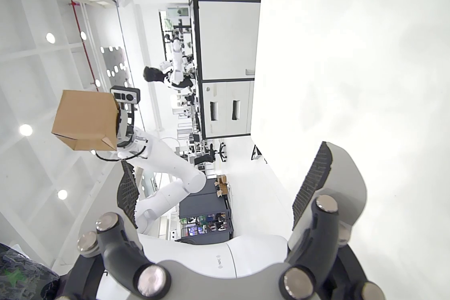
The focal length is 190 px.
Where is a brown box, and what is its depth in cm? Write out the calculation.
Position in the image: (86, 117)
Endpoints: (83, 150), (86, 91)
Size in pixels = √((86 - 83)² + (150 - 91)²) = 59 px
Real size ≈ 10.2 cm
Distance from the camera = focal length × real size / size in pixels = 190 × 10.2 / 59 = 32.8 cm
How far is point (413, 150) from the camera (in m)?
0.240
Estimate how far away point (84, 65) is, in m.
5.615
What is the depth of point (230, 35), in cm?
92.4
